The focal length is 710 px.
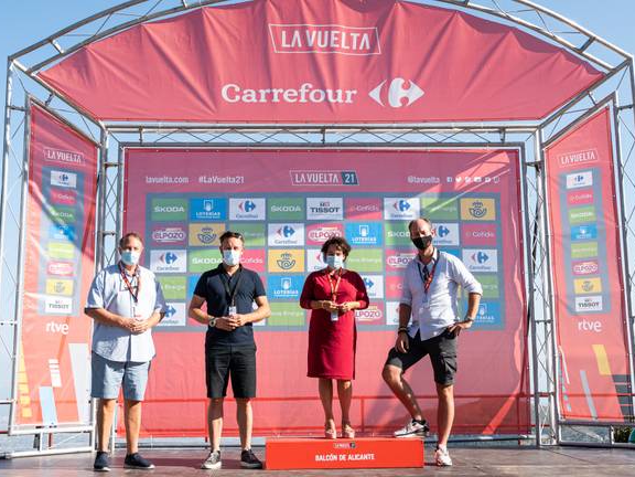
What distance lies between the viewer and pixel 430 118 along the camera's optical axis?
6.96m

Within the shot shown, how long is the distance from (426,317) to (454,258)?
1.64 ft

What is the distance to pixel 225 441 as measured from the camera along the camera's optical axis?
6.96 meters

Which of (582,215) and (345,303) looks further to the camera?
(582,215)

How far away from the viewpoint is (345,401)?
524 cm

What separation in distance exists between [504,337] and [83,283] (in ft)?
13.6

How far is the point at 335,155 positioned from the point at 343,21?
4.32 ft

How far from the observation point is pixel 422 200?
287 inches

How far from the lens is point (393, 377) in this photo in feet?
16.9

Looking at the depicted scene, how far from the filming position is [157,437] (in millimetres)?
6871

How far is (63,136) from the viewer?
21.6ft

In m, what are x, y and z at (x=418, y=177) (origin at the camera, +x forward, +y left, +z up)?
(7.35, -1.04, 0.63)

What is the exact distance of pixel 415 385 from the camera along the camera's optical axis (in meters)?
7.12

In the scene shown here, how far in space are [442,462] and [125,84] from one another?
14.5ft

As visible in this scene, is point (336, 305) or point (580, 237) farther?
point (580, 237)

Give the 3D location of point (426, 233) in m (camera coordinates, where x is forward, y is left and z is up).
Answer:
(5.17, -0.79, 0.04)

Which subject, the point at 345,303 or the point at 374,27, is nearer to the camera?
the point at 345,303

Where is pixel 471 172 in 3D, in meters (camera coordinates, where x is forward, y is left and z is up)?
(7.37, -1.59, 0.68)

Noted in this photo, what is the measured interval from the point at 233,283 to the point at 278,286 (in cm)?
216

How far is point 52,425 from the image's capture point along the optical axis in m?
6.25

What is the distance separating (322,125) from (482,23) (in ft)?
5.98
